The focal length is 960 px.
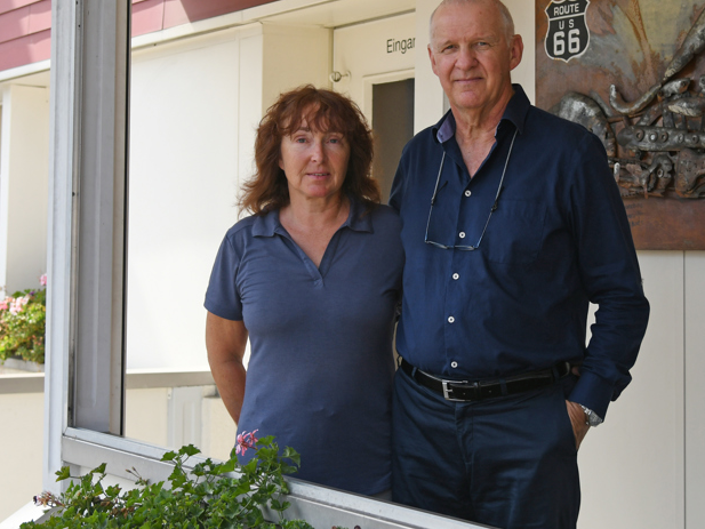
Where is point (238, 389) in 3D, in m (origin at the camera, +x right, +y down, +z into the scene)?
(-0.26, 0.28, 2.13)

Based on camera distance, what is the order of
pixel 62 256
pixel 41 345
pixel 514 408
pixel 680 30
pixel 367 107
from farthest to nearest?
pixel 41 345
pixel 367 107
pixel 680 30
pixel 62 256
pixel 514 408

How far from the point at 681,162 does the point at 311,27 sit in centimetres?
216

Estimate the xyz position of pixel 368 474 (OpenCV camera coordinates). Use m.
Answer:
(0.03, 0.41, 1.89)

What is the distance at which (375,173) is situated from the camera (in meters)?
2.32

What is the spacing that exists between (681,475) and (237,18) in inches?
113

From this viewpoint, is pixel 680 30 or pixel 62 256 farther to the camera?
pixel 680 30

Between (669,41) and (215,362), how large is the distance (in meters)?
1.74

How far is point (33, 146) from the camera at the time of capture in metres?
6.47

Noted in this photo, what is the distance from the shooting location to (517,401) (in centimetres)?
177

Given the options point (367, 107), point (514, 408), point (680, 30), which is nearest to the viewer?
point (514, 408)

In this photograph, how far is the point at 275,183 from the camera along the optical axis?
2.07 m

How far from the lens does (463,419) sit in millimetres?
1788

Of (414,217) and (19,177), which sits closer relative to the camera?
(414,217)

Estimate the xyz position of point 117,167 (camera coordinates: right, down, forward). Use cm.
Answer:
(-55, -23, 221)

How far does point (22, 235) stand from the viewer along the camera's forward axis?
256 inches

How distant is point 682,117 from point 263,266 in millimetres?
1560

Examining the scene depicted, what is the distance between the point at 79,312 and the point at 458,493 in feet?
3.13

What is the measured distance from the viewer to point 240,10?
4.54 meters

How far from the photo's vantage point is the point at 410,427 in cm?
187

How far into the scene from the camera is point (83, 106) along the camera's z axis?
2.18 m

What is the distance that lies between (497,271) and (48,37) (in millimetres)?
4824

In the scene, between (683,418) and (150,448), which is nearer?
(150,448)
